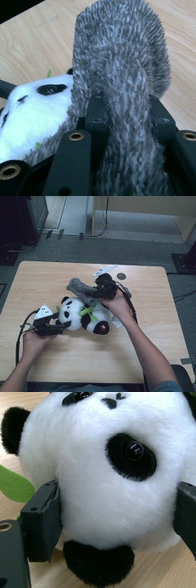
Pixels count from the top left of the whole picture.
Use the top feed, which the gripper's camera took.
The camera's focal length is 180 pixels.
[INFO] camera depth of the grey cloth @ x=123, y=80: 4 in
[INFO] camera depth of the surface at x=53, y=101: 6 in
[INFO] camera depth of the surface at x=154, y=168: 3 in
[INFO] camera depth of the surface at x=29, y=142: 6 in
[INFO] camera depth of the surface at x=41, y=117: 6 in
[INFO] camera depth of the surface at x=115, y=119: 3 in
